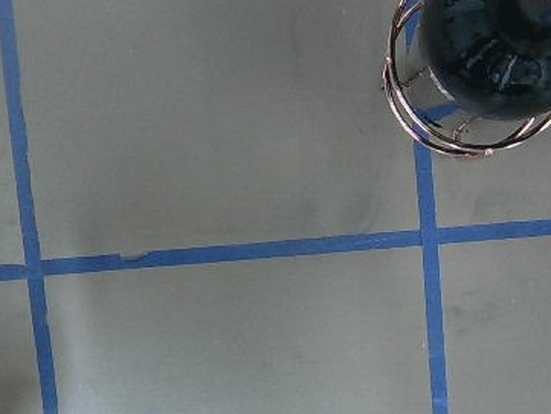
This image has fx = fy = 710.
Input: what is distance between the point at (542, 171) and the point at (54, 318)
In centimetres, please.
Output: ~31.5 centimetres.
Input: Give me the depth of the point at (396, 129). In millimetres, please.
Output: ~424 millimetres.
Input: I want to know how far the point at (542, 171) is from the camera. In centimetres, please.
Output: ~41.3 centimetres.
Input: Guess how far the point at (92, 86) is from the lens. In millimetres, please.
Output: ~448 millimetres.
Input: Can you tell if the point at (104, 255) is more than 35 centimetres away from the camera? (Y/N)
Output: Y.
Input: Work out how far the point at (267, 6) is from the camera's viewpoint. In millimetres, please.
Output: ~432 millimetres.
